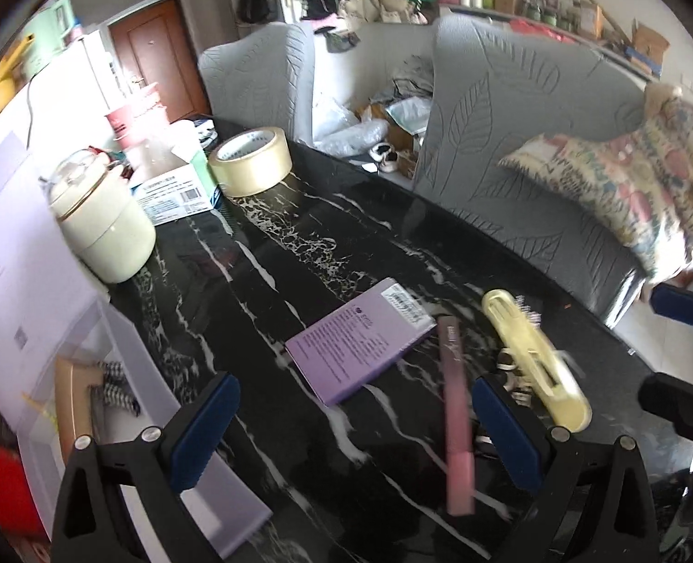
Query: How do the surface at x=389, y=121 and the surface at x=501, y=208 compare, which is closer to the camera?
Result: surface at x=501, y=208
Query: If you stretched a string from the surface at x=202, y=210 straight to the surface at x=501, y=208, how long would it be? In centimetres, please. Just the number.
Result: 40.1
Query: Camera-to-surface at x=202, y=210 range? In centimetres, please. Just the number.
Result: 31.4
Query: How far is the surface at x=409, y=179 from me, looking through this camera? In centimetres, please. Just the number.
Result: 149.5
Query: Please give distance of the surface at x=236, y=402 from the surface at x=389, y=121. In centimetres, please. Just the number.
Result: 177.9
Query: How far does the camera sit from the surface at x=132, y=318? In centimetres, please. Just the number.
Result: 23.3
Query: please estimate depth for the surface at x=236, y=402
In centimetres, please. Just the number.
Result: 10.1
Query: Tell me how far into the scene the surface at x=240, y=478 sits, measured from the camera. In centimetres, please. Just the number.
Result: 14.4
